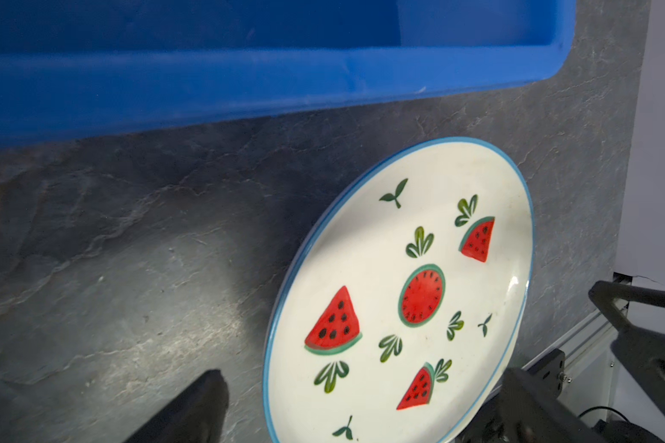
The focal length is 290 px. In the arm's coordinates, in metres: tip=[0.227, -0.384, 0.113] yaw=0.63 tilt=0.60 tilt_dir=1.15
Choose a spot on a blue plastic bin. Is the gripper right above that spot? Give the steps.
Blue plastic bin: at (125, 69)
Spot straight below the gripper: (300, 320)
Gap right in the picture ≈ -0.050 m
Gap up in the picture ≈ 0.083 m
Picture right, in the arm's axes = (cos(yaw), sin(yaw)) = (cos(0.63), sin(0.63)) = (0.808, 0.589)
Picture up, in the arm's axes = (-sin(yaw), cos(yaw)) = (-0.589, 0.808)
Move = gap right · picture right + gap up · picture up = -0.050 · (0.808, 0.589) + 0.083 · (-0.589, 0.808) = (-0.089, 0.038) m
Target = tip + move = (0.227, -0.384) + (-0.089, 0.038) = (0.138, -0.346) m
Length of the move = √((-0.089)² + 0.038²) = 0.097 m
Lined up (within 0.02 m)? 0.097 ≥ 0.02, so no
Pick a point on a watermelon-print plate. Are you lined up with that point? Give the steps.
Watermelon-print plate: at (399, 311)
Spot straight below the gripper: (300, 320)
Gap right in the picture ≈ 0.066 m
Gap up in the picture ≈ -0.015 m (measured in the arm's xy plane; from this camera angle, the point appears above the landing spot)
Picture right, in the arm's axes = (cos(yaw), sin(yaw)) = (cos(0.63), sin(0.63)) = (0.808, 0.589)
Picture up, in the arm's axes = (-sin(yaw), cos(yaw)) = (-0.589, 0.808)
Move = gap right · picture right + gap up · picture up = 0.066 · (0.808, 0.589) + (-0.015) · (-0.589, 0.808) = (0.062, 0.027) m
Target = tip + move = (0.227, -0.384) + (0.062, 0.027) = (0.289, -0.357) m
Length of the move = √(0.062² + 0.027²) = 0.068 m
Lined up (within 0.02 m)? 0.068 ≥ 0.02, so no
